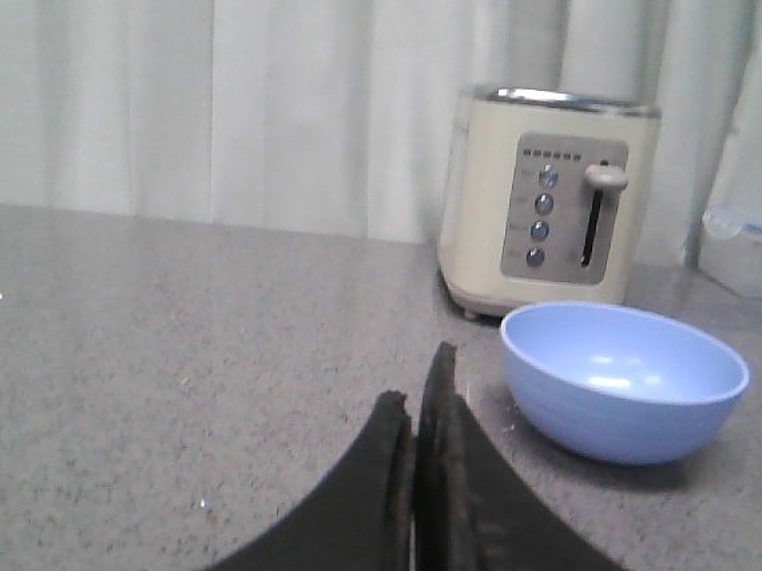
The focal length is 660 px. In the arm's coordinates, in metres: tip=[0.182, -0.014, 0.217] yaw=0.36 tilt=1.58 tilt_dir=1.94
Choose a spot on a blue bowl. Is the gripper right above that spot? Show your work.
Blue bowl: pixel (686, 380)
Spot straight below the gripper: below the picture
Gap right in the picture ~ 0.162 m
Gap up in the picture ~ 0.250 m
Picture right, in the arm's axes = (cos(yaw), sin(yaw)) = (cos(0.36), sin(0.36)) = (0.936, 0.352)
Picture up, in the arm's axes = (-sin(yaw), cos(yaw)) = (-0.352, 0.936)
Move = gap right * picture right + gap up * picture up = 0.162 * (0.936, 0.352) + 0.250 * (-0.352, 0.936) = (0.064, 0.291) m
Target = tip + move = (0.182, -0.014) + (0.064, 0.291) = (0.246, 0.277) m
Length of the move = sqrt(0.064**2 + 0.291**2) = 0.298 m
Lined up (within 0.02 m)? 0.298 >= 0.02, so no
